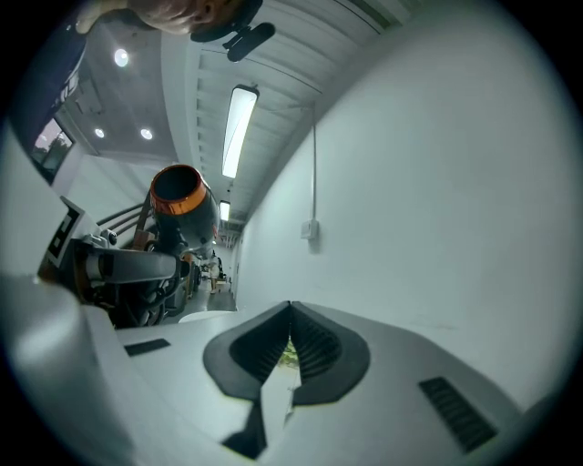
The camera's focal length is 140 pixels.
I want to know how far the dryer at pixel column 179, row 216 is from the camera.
11.0 cm

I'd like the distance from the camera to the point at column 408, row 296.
25.7 cm

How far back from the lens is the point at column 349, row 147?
53.7 cm

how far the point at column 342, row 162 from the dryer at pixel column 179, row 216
63.8 cm

